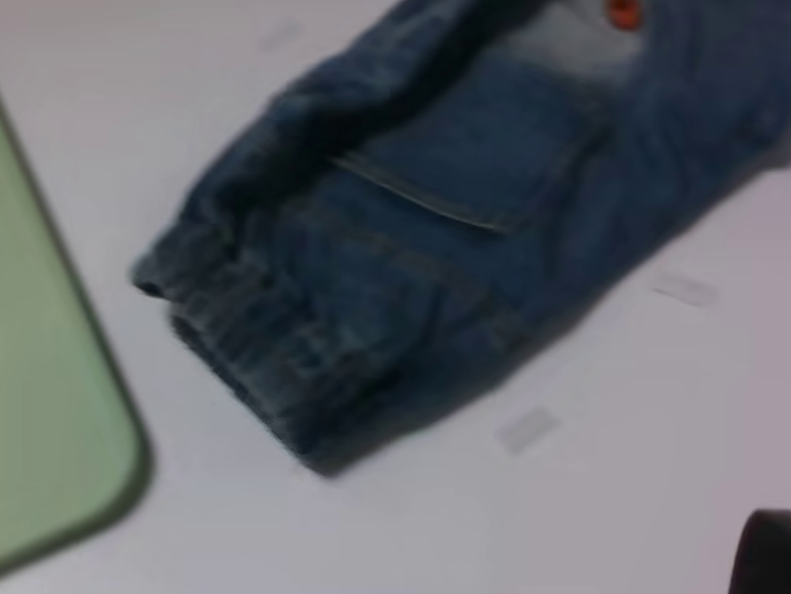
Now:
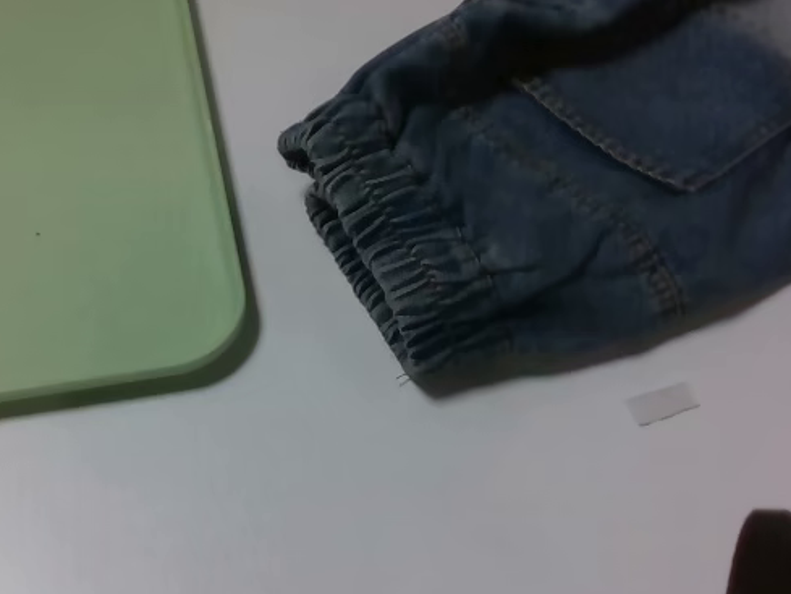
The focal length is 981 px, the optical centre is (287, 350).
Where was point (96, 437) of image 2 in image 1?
out of view
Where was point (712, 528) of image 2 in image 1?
[591, 536]
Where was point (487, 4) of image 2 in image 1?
[291, 103]
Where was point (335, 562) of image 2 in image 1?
out of view
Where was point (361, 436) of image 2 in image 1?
[272, 533]
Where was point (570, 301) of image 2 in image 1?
[425, 363]
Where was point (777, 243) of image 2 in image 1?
[593, 258]
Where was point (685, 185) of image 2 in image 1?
[502, 227]
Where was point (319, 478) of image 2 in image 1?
[243, 583]
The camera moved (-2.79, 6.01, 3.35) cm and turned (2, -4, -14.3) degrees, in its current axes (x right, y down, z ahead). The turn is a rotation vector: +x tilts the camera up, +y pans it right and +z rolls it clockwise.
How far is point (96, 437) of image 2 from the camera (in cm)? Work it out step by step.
Match in image 1: out of view, so can't triangulate
Depth by eye: about 39.3 cm
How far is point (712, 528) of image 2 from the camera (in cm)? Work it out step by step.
Match in image 1: (591, 536)
Lens distortion: small
Without the rotation = (591, 536) rotated by (-2, 4, 14.3) degrees = (608, 657)
Parallax in y = 657 - 528 = 129 px
Pixels from centre = 657 - 350 = 307 px
Depth = (focal length * move down - pixels from centre * move ahead) / parallax = (981 * 6.01 - 307 * 3.35) / 129 = (5895.81 - 1028.45) / 129 = 4867.36 / 129 = 37.7 cm
